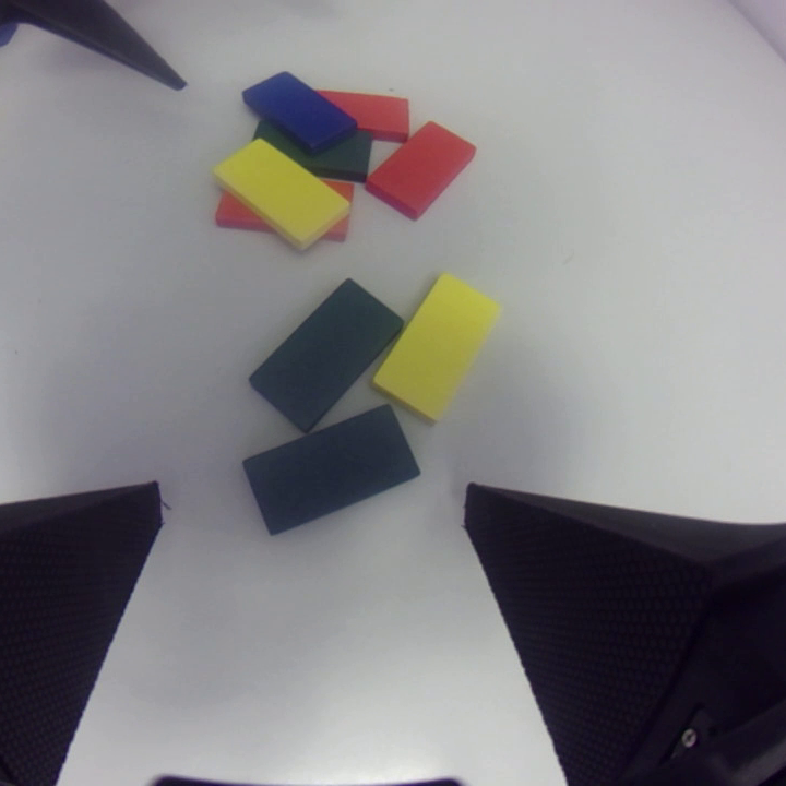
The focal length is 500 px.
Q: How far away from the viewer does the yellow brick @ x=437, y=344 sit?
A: Along the camera's viewing axis, the yellow brick @ x=437, y=344 is 13.7 centimeters out.
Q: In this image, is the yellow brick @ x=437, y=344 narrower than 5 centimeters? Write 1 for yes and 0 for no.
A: 1
